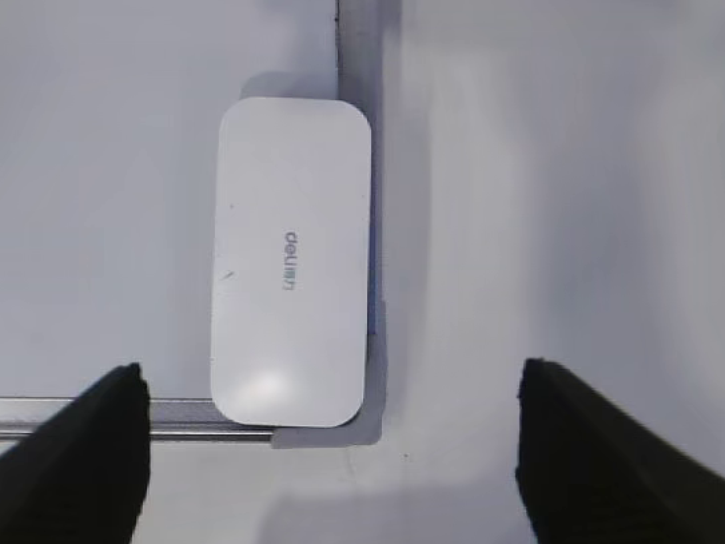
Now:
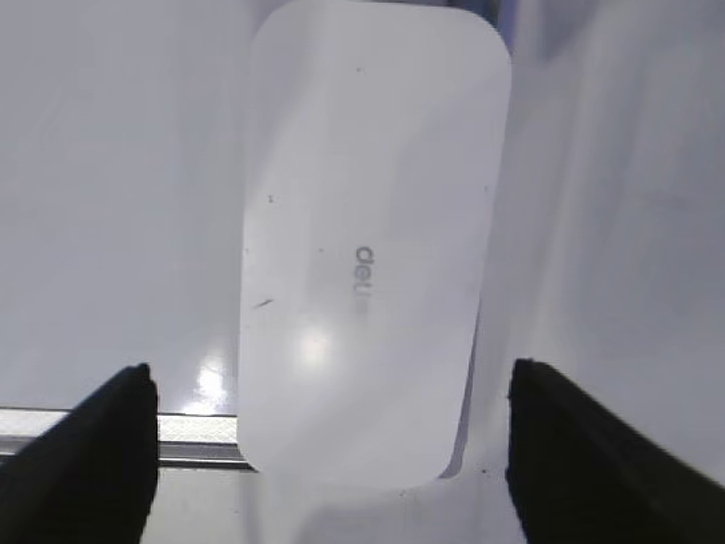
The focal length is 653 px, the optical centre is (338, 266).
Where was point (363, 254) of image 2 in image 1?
[290, 237]
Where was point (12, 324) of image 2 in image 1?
[47, 334]
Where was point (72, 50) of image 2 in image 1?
[109, 144]
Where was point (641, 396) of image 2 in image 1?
[516, 379]
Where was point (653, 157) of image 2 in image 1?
[486, 200]
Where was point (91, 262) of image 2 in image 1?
[109, 284]
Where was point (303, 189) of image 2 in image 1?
[252, 199]
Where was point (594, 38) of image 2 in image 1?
[434, 129]
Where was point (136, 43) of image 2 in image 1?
[150, 139]
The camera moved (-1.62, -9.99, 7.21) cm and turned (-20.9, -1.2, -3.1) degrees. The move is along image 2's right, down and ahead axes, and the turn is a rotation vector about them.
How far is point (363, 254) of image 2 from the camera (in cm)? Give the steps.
In image 1: (290, 237)
Lens distortion: small
With the camera's turn undone = (290, 237) rotated by (20.9, 1.2, 3.1) degrees = (309, -19)
Shift in y = -19 - 254 = -273 px
Pixels from centre = -19 - 266 = -285 px
Depth = (focal length * move down - pixels from centre * move ahead) / shift = (653 * (-9.99) - (-285) * 7.21) / (-273) = (-6523.47 - (-2054.85)) / (-273) = -4468.62 / (-273) = 16.4 cm
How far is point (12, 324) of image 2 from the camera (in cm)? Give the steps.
In image 1: (47, 334)
Lens distortion: small
With the camera's turn undone = (47, 334) rotated by (20.9, 1.2, 3.1) degrees = (57, 76)
Shift in y = 76 - 324 = -248 px
Pixels from centre = 76 - 266 = -190 px
Depth = (focal length * move down - pixels from centre * move ahead) / shift = (653 * (-9.99) - (-190) * 7.21) / (-248) = (-6523.47 - (-1369.9)) / (-248) = -5153.57 / (-248) = 20.8 cm
